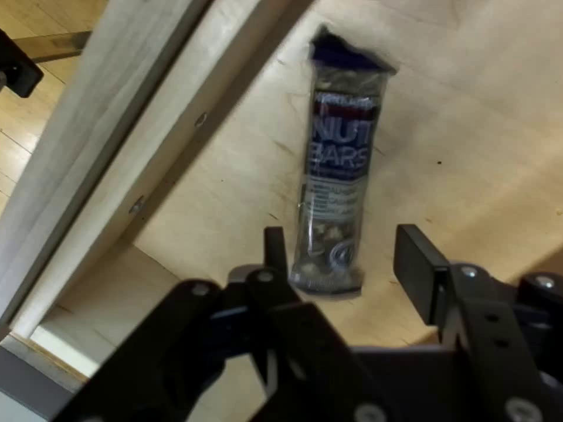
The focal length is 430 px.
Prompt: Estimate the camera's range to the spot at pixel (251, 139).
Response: approximately 25.4 centimetres

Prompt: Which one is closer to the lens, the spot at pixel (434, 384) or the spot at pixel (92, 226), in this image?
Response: the spot at pixel (434, 384)

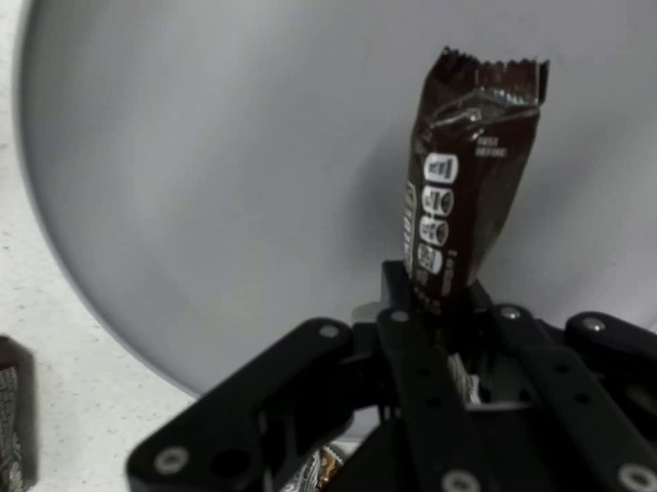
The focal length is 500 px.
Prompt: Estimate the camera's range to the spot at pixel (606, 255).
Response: approximately 20.7 centimetres

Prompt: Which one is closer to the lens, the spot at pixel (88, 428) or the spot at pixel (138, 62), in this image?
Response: the spot at pixel (138, 62)

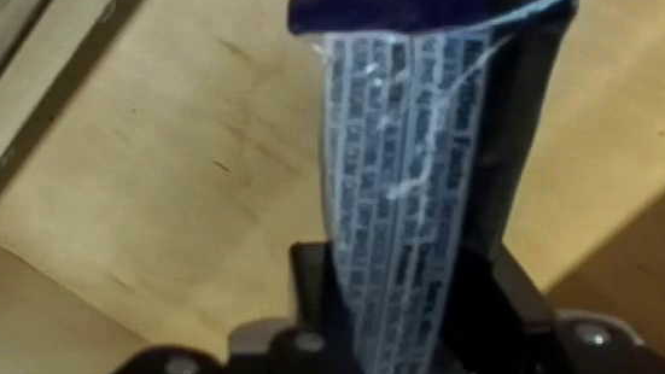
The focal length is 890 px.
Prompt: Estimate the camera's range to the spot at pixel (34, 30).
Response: approximately 20.4 centimetres

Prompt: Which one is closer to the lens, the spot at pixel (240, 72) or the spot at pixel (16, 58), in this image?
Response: the spot at pixel (16, 58)

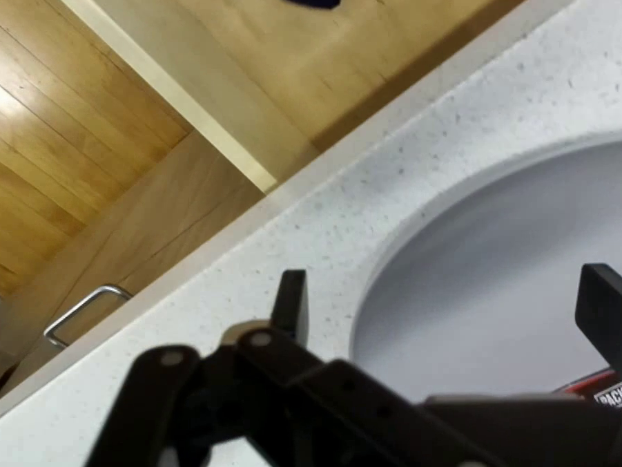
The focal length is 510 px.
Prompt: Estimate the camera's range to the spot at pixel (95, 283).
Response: approximately 63.8 centimetres

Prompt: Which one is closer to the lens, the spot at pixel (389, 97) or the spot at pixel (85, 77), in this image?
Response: the spot at pixel (389, 97)

